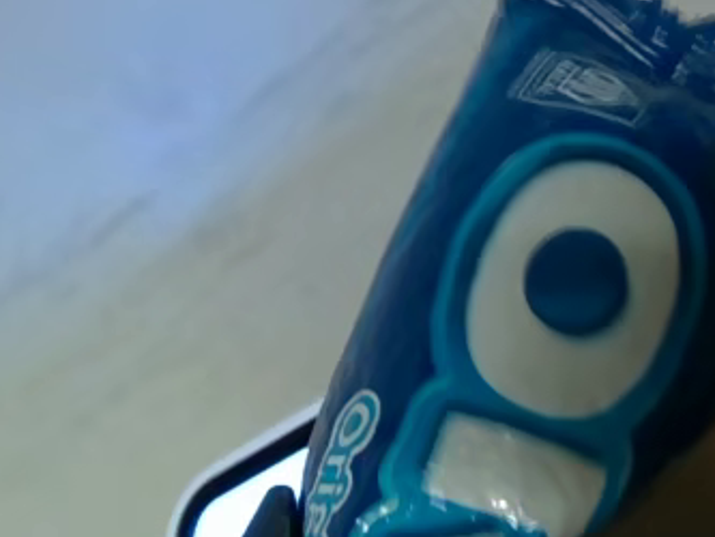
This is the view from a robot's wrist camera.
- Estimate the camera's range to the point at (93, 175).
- Maybe 19 centimetres.
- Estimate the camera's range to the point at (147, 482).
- Maybe 25 centimetres.
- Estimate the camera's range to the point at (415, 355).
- Maybe 7 centimetres.
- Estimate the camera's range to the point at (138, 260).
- Maybe 21 centimetres.
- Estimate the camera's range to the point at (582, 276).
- Maybe 6 centimetres.
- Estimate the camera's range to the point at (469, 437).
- Maybe 6 centimetres.
